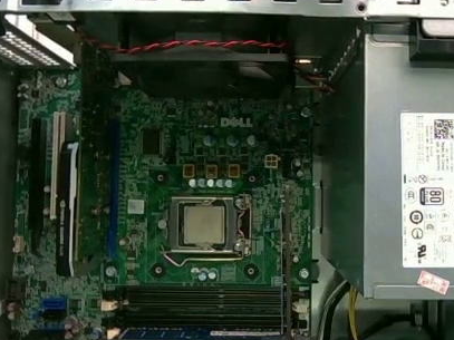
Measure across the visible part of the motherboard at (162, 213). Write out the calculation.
True size ≈ 24.2 cm
Endpoints: (16, 205), (311, 223)
Size in pixels = sqrt((311 - 16)^2 + (223 - 205)^2) = 296 px
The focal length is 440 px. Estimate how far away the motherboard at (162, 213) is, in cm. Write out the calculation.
Depth = focal length * true size / size in pixels = 440 * 24.2 / 296 = 36.0 cm
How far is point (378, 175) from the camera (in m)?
0.223
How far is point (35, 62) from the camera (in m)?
0.349
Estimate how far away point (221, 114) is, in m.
0.366
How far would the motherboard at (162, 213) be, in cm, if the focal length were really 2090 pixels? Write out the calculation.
Depth = focal length * true size / size in pixels = 2090 * 24.2 / 296 = 170.9 cm
